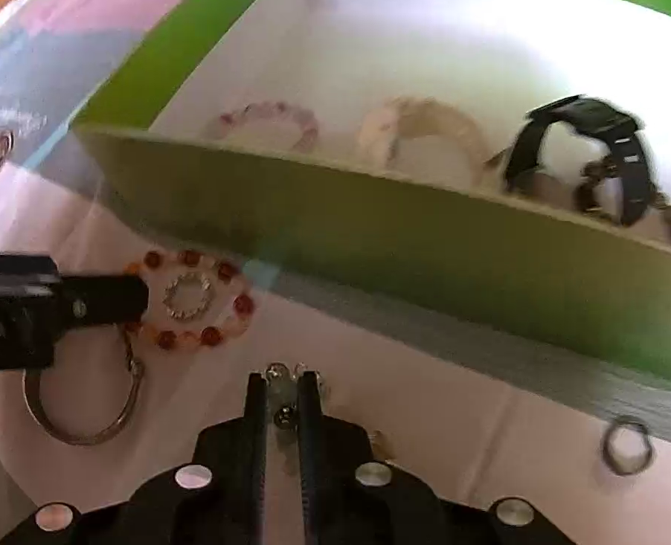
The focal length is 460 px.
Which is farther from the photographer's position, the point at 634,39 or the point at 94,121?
the point at 634,39

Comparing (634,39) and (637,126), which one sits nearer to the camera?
(637,126)

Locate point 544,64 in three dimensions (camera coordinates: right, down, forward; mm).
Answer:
(122, -117, 223)

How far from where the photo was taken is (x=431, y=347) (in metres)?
0.160

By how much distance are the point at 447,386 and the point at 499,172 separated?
84 mm

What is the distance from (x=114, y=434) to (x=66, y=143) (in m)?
0.202

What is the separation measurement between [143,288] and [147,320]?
2.2cm

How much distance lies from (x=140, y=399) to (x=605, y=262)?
0.167 meters

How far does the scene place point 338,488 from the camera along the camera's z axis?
79 mm

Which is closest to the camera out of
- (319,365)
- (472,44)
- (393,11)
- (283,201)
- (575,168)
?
(283,201)

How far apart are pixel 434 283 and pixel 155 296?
0.385 feet

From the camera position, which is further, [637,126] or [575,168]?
[575,168]

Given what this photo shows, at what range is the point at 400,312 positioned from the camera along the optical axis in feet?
0.551

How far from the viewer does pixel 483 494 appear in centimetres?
13.3

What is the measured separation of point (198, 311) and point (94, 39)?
0.314 m

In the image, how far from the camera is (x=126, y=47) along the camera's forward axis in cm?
30.9

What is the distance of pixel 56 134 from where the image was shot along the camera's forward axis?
265 mm

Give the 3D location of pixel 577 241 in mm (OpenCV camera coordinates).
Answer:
(59, -7, 100)

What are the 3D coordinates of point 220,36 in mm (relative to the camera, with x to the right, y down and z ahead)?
(-58, -125, 213)

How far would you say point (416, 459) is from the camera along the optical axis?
0.142 metres

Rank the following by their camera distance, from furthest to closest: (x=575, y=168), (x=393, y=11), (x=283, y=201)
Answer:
(x=393, y=11) > (x=575, y=168) > (x=283, y=201)

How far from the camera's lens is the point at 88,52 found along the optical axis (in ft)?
1.048

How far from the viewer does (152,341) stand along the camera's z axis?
0.583 feet
